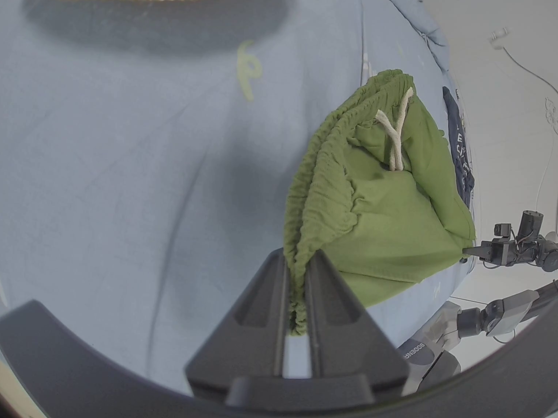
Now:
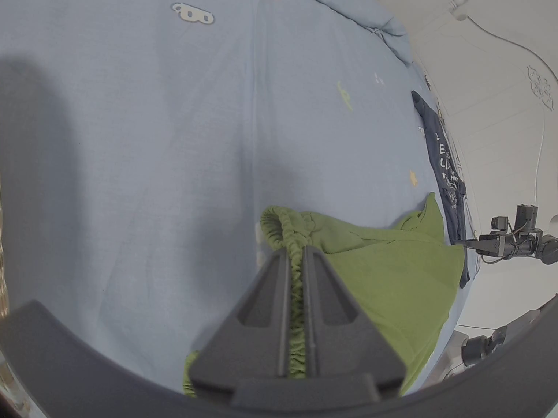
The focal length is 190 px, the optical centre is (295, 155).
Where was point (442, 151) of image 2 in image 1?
[459, 140]
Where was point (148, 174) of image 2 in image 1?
[323, 11]
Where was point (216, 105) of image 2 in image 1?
[347, 10]
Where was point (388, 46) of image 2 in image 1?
[430, 51]
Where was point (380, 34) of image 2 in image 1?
[425, 39]
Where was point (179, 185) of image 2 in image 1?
[335, 23]
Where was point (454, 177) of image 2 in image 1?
[466, 166]
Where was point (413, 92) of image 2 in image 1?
[444, 87]
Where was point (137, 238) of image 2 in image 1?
[317, 25]
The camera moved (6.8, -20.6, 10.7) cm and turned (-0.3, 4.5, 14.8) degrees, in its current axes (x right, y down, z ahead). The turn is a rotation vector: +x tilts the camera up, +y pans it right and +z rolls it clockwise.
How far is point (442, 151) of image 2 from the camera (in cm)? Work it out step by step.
Match in image 1: (459, 140)
Lens distortion: too large to triangulate
Depth by eye ≈ 54.2 cm
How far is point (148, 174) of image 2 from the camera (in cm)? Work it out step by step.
Match in image 1: (323, 11)
Lens distortion: too large to triangulate
Depth by eye ≈ 10.6 cm
